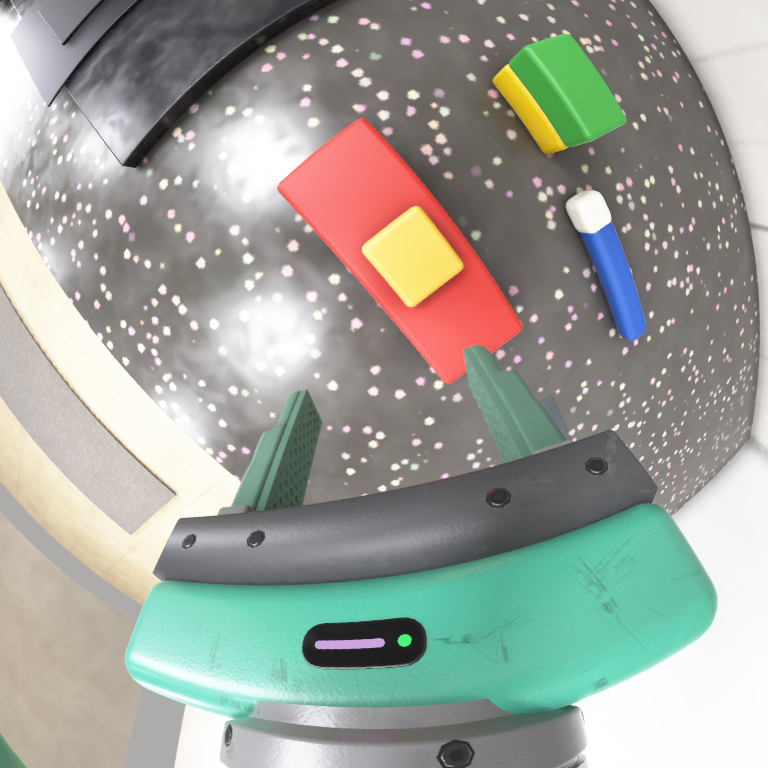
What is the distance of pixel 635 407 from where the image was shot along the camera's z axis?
0.327m

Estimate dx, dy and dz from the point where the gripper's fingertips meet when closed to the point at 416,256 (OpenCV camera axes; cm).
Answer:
(1.7, -7.8, 3.5)

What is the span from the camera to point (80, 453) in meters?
1.379

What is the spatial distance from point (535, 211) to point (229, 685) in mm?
315

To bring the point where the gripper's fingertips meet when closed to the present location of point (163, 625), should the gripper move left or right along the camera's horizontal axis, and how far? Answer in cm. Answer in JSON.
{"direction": "left", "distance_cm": 4.6}

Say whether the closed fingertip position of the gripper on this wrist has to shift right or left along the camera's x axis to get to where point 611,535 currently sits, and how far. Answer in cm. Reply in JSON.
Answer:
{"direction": "right", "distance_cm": 3.4}

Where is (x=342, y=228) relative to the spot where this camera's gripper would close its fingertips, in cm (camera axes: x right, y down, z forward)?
(-2.9, -10.0, 4.1)

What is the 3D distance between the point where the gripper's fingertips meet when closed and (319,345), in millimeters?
139

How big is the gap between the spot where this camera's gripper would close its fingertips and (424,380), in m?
0.147

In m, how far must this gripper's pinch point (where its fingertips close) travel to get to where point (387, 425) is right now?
0.166

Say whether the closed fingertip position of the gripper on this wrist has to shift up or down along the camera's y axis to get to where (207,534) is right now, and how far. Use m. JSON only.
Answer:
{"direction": "down", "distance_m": 0.035}

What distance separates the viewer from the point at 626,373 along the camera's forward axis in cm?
30.5

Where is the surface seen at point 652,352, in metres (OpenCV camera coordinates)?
(0.311, -0.037, 0.295)

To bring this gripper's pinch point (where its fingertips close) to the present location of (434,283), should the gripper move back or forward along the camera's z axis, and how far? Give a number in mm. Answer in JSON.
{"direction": "forward", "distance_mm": 42}

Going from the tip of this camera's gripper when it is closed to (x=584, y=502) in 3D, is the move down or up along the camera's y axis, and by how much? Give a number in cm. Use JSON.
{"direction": "down", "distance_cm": 1.9}

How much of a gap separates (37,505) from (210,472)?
2372 mm

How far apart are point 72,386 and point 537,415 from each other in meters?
2.039

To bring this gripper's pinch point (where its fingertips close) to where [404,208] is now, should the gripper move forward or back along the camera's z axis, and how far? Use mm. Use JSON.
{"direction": "forward", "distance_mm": 37}

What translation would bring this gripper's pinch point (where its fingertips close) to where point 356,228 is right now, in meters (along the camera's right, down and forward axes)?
(-0.020, -0.100, 0.041)

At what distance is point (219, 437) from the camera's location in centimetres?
31.2
